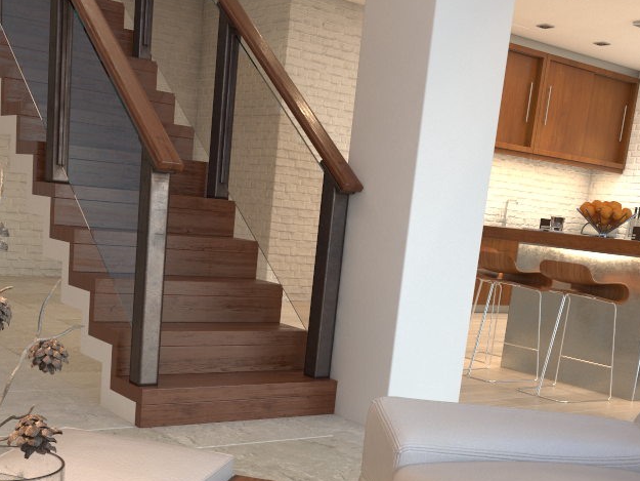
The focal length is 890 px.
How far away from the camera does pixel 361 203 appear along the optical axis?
404cm

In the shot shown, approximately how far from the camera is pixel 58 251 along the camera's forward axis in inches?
165

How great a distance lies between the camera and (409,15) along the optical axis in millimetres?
3887

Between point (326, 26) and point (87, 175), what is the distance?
16.7ft

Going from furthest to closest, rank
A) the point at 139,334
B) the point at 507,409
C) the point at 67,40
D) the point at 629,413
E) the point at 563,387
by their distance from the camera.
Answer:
the point at 563,387
the point at 629,413
the point at 67,40
the point at 139,334
the point at 507,409

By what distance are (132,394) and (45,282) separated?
16.9ft

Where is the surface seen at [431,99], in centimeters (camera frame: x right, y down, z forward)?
(45, -55, 380)

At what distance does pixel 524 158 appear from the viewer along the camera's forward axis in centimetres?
1062

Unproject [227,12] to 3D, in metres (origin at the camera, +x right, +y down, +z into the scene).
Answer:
(-0.47, -1.12, 4.81)

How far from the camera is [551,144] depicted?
1022 cm

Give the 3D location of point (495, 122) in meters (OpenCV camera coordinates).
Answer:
(0.75, -0.49, 4.04)

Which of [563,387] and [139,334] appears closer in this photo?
[139,334]

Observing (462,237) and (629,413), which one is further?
(629,413)

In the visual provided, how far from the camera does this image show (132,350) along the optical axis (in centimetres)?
359

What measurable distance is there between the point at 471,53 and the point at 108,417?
2.12 metres

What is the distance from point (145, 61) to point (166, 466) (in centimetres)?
425

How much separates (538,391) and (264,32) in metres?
4.97

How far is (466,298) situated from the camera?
160 inches

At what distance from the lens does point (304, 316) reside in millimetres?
4230

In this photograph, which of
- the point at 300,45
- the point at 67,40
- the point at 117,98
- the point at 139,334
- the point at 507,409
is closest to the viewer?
the point at 507,409

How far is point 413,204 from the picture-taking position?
380 cm

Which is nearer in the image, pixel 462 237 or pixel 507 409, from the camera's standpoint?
pixel 507 409

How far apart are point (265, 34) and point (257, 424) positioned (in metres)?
5.70
